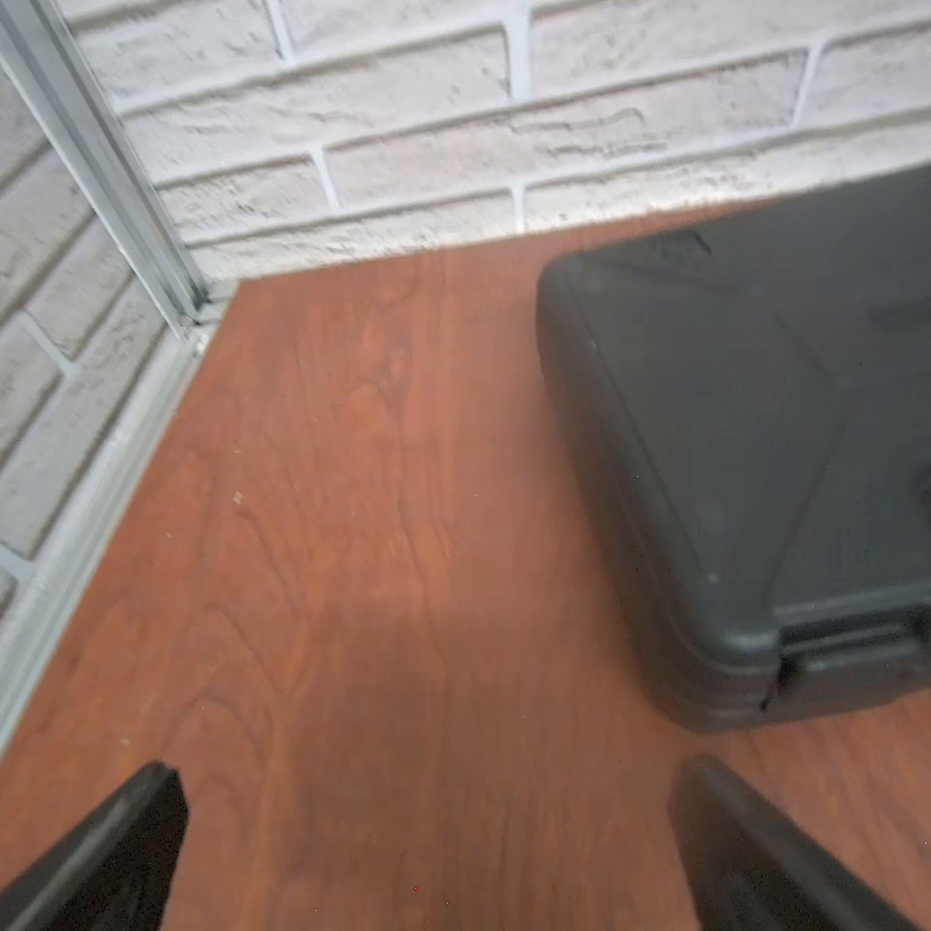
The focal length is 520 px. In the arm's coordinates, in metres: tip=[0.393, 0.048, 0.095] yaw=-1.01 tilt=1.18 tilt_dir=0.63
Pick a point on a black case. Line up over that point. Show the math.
Black case: at (872, 379)
Where the gripper would land: (486, 846)
Error right in the image ≈ 0.134 m
Error up in the image ≈ 0.100 m
Image right, in the arm's axes = (cos(yaw), sin(yaw)) = (cos(-1.01), sin(-1.01)) = (0.532, -0.847)
Image up, in the arm's axes = (-sin(yaw), cos(yaw)) = (0.847, 0.532)
Move = error right * image right + error up * image up = 0.134 * (0.532, -0.847) + 0.100 * (0.847, 0.532) = (0.156, -0.060) m
New position = tip + move = (0.393, 0.048) + (0.156, -0.060) = (0.549, -0.012) m
Distance to move = sqrt(0.156^2 + (-0.060)^2) = 0.167 m
Lined up before the move (within 0.02 m)? 0.167 >= 0.02, so no
